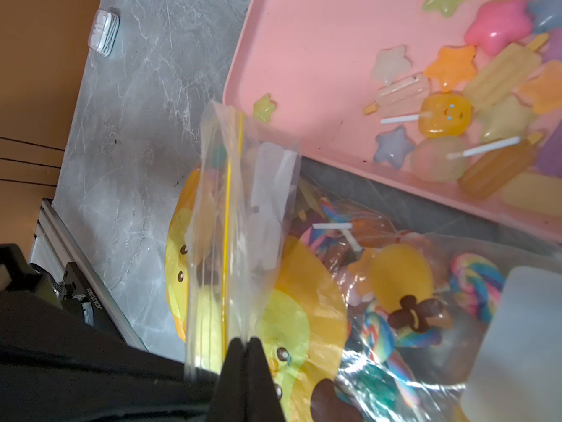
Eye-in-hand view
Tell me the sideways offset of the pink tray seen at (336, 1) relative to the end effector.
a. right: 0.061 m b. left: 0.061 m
a
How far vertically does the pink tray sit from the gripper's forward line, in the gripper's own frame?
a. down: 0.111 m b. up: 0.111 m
b
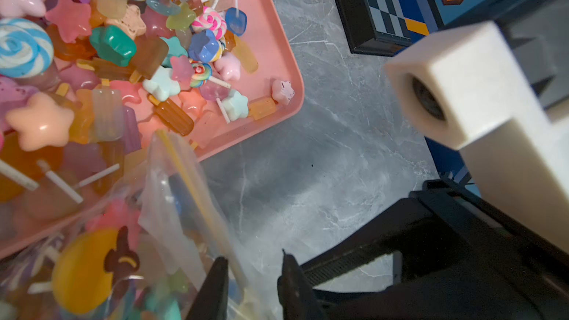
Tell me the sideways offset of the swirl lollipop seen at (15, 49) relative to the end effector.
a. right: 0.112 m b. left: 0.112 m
b
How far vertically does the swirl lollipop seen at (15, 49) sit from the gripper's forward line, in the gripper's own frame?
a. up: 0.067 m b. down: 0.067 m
a
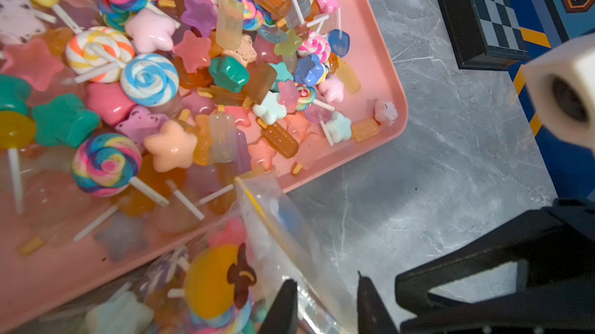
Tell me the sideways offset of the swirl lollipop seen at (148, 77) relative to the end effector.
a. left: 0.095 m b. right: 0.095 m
a
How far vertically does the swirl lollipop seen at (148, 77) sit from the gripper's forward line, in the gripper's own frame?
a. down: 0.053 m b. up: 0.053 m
b
